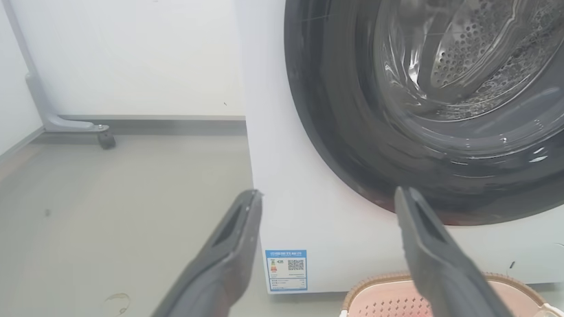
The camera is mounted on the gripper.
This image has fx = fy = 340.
What is the distance between the camera and point <79, 168>?
Options: 1.125 metres | 0.727 metres | 0.469 metres
=> 1.125 metres
Checking: how far is point <523, 88> from point <79, 168>?
Options: 1.688 metres | 1.181 metres
=> 1.181 metres
Compared with point <435, 14>, is point <114, 143> farther from the camera?
Options: No | Yes
=> Yes
